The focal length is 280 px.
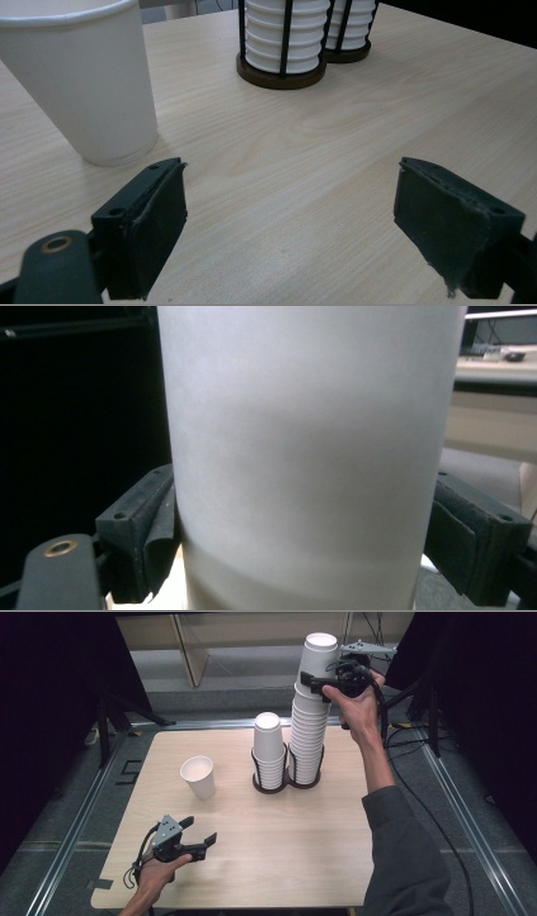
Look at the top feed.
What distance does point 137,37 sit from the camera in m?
0.166

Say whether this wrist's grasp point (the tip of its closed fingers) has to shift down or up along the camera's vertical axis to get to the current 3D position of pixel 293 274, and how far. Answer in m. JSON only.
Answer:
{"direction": "down", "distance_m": 0.059}

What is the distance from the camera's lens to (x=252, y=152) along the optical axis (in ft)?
0.720

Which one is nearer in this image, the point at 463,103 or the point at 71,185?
the point at 71,185

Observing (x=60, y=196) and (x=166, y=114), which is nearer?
(x=60, y=196)

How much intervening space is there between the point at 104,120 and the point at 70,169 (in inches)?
2.21

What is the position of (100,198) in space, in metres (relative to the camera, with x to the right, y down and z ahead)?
(-0.111, 0.030, 0.180)

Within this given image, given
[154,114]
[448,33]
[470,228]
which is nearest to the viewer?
[470,228]

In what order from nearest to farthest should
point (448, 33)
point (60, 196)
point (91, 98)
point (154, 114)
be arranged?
point (91, 98) → point (60, 196) → point (154, 114) → point (448, 33)

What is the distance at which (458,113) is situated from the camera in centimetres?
27.8

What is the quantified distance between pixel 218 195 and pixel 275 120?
0.315 feet

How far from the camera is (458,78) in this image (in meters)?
0.334

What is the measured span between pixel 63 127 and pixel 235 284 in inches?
5.80

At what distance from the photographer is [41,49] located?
0.134 m

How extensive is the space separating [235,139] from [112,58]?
4.17 inches

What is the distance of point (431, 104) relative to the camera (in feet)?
0.948

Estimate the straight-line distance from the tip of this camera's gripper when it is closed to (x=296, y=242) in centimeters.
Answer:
6.9

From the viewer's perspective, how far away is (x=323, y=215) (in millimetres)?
180

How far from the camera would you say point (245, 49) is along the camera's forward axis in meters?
0.308

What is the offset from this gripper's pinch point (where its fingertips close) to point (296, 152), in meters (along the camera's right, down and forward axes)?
(0.012, -0.007, 0.109)

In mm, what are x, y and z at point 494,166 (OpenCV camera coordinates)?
(185, 12, 223)

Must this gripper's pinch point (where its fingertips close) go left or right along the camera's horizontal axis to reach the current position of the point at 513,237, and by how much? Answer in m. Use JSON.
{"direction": "right", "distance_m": 0.047}

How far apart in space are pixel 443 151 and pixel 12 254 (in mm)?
306

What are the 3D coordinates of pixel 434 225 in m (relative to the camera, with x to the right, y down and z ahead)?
(0.048, 0.021, 0.079)

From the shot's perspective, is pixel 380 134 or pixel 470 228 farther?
pixel 380 134

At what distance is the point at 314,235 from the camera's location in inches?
6.65

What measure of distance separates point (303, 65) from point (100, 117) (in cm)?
19.7
